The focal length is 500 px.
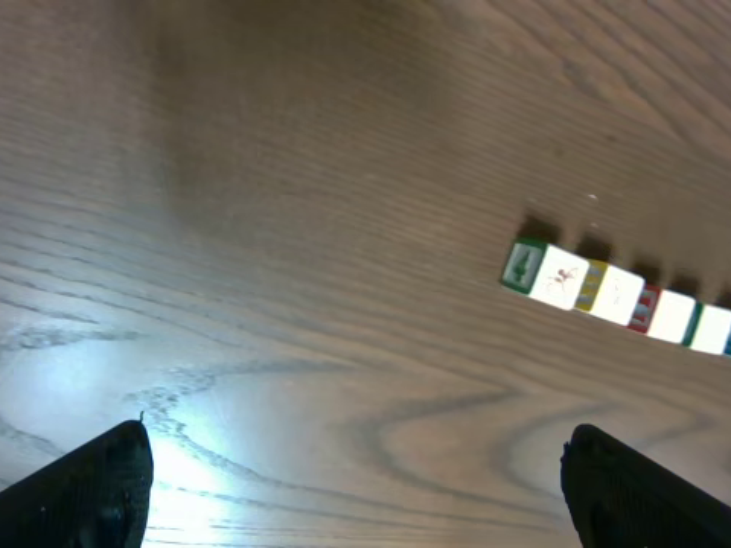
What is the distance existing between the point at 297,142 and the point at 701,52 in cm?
26.5

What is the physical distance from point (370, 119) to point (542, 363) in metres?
0.185

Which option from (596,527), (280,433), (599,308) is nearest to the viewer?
(596,527)

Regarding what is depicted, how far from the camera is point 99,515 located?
78 millimetres

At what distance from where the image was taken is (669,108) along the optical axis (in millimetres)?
309

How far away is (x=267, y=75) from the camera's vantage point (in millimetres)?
221

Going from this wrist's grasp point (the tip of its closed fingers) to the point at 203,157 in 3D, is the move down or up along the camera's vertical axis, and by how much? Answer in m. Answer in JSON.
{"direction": "up", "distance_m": 0.086}

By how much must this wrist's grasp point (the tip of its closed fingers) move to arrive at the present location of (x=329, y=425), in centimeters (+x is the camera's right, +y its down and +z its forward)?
(-1.7, 4.8, 17.3)

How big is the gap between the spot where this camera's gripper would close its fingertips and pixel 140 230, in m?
0.163

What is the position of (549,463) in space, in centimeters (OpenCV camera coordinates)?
(12.4, 12.8, 33.3)

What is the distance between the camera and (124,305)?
219 millimetres

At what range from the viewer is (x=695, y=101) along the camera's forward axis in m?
0.315

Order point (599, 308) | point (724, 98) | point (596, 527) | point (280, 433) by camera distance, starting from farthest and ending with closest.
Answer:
point (724, 98) → point (599, 308) → point (280, 433) → point (596, 527)

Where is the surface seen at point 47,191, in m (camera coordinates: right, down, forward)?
(-0.130, -0.034, 0.200)

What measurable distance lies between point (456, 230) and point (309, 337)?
3.84 inches

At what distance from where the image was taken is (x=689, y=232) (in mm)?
337

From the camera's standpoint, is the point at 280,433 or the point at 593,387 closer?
the point at 280,433

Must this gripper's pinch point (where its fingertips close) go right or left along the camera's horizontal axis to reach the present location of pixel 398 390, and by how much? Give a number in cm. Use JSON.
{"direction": "right", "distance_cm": 2.1}

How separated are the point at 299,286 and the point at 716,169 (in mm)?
294

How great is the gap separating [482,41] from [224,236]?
16.4 cm

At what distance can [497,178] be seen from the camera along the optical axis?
0.275 m

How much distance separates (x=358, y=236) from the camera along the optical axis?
0.827 ft

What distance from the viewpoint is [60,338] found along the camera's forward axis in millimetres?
212

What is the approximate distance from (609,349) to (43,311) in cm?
32.7

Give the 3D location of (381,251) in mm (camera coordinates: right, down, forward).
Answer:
(8, -11, 258)

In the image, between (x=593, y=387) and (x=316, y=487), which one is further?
(x=593, y=387)

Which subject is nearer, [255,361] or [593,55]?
[255,361]
